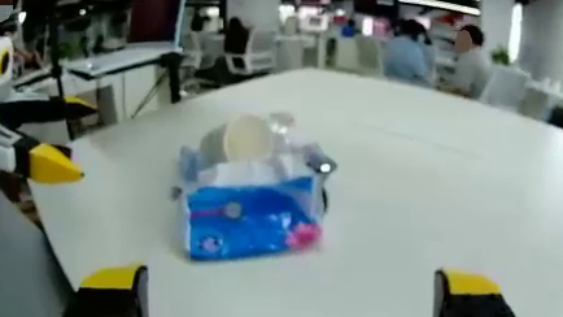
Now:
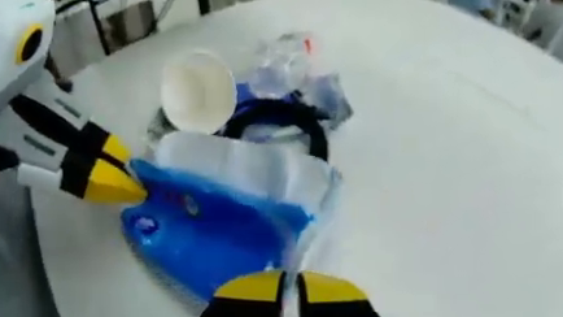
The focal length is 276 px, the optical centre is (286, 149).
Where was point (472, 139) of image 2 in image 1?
[426, 174]
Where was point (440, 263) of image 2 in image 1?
[426, 249]
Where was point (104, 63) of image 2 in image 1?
[94, 136]
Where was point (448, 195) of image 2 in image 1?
[417, 210]
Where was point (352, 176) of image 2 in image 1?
[346, 208]
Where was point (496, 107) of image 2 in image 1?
[439, 150]
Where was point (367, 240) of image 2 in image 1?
[371, 244]
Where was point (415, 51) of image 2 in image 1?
[368, 121]
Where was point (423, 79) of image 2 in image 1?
[379, 141]
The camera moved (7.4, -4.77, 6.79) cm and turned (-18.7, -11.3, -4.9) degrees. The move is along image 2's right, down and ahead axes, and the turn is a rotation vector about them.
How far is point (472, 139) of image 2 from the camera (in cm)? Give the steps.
In image 1: (426, 174)
Lens distortion: too large to triangulate
Depth ≈ 26.9 cm
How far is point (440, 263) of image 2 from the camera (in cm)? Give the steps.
In image 1: (426, 249)
Lens distortion: too large to triangulate
Depth ≈ 17.4 cm
